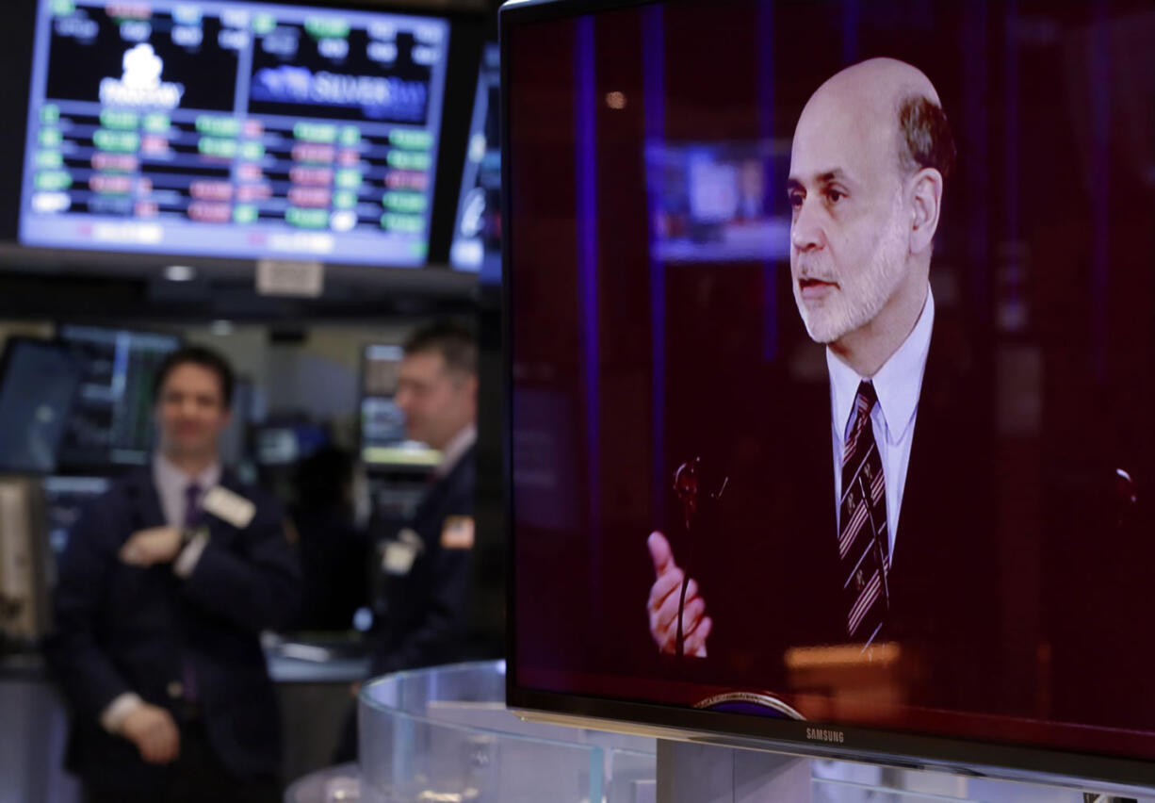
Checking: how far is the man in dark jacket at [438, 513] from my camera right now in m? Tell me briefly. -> I'd say 4.44 m.
